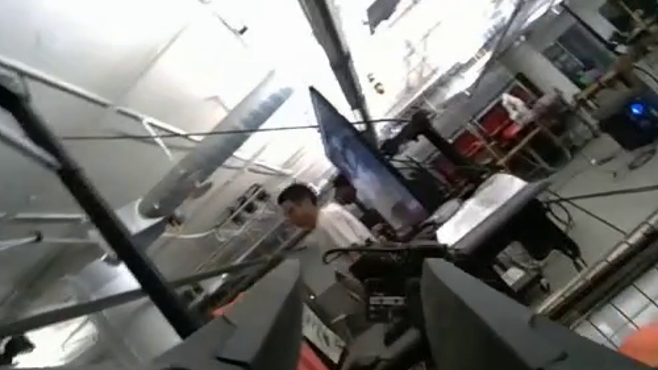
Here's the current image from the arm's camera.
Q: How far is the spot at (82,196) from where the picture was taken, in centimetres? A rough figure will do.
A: It's 80 cm away.
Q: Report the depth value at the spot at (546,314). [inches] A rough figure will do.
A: 29 in or so.
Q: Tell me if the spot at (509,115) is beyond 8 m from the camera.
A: No.
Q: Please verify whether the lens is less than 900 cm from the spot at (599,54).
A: Yes.
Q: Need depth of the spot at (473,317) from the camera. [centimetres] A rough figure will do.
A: Roughly 7 cm from the viewpoint.
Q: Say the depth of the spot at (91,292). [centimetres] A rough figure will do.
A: That's 386 cm.
